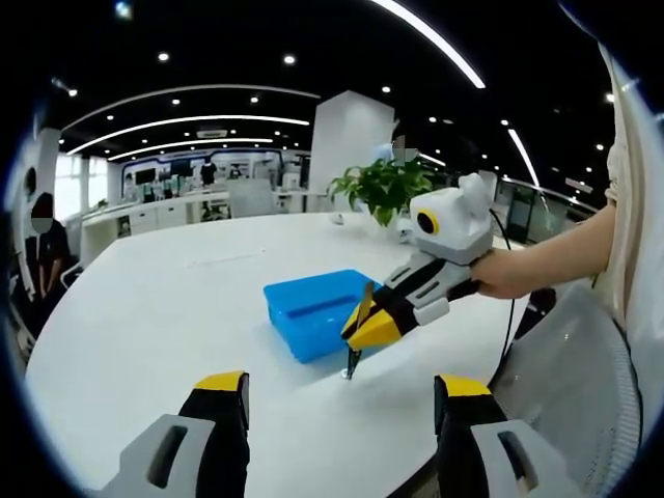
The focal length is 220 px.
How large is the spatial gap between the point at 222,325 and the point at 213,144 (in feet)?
17.525

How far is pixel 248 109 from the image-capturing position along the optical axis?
130.39 inches

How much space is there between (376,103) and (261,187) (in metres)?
2.455

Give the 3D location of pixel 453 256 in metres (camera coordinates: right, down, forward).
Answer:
(0.103, -0.012, 0.188)

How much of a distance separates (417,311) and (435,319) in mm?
21

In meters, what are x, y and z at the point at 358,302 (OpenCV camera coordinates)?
(0.025, 0.057, 0.385)

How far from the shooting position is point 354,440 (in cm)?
15.9

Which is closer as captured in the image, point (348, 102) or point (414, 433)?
point (414, 433)

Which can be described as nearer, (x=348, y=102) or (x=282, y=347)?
(x=282, y=347)

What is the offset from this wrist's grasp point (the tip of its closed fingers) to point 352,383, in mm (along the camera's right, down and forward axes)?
(5, 71, 111)

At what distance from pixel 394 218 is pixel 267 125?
4848 mm

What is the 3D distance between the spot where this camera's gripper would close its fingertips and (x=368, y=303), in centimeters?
9.7

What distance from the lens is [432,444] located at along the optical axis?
0.150m

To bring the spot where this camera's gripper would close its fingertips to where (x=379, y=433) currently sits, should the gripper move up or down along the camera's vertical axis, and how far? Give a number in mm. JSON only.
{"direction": "down", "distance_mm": 98}

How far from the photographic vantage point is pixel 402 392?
216 mm

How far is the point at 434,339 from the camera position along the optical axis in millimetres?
307

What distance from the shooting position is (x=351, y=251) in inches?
25.95

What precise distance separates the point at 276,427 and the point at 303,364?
0.304ft

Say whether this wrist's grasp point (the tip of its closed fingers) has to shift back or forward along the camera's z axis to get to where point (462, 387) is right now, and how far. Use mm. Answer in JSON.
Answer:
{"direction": "back", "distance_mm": 32}

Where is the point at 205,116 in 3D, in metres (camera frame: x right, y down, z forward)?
(-2.777, -3.076, 2.920)

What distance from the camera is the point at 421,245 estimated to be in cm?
23.2

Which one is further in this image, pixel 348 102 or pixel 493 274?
pixel 348 102

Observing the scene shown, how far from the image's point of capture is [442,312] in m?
0.181

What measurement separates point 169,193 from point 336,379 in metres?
5.574

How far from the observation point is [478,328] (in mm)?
336

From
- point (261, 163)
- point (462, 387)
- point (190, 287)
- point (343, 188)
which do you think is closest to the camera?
point (462, 387)

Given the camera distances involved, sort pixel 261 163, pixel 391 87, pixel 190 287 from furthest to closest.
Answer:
pixel 261 163
pixel 391 87
pixel 190 287
